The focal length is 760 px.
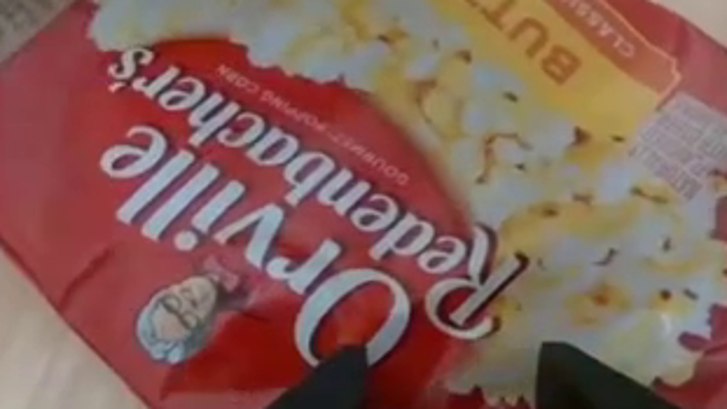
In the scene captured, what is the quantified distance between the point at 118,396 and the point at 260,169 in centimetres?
4.0

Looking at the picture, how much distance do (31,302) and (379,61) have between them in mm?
65

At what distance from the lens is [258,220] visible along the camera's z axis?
0.111 metres

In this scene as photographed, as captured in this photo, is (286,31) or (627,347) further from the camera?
(286,31)

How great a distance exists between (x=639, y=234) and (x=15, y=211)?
92 millimetres

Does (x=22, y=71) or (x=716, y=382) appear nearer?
(x=716, y=382)

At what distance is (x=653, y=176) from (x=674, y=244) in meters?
0.011

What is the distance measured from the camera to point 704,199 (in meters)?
0.108

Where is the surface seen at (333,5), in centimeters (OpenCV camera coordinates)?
(-0.5, -3.1, 12.3)

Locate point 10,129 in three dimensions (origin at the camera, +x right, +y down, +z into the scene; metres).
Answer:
(-0.055, -0.012, 0.120)

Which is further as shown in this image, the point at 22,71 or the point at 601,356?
the point at 22,71

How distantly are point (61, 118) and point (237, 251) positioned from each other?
0.120 ft

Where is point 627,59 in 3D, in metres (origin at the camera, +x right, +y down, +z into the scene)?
(0.041, -0.022, 0.117)

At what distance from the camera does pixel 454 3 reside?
0.400 feet

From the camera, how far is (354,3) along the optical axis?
12.3 centimetres

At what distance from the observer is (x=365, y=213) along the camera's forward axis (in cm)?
11.0

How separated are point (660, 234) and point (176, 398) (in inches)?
2.83

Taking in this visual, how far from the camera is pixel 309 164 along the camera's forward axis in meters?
0.114

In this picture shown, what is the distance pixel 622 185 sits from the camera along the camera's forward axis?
0.109 m

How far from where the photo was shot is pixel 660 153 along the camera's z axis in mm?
111

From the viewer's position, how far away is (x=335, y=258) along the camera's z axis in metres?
0.108
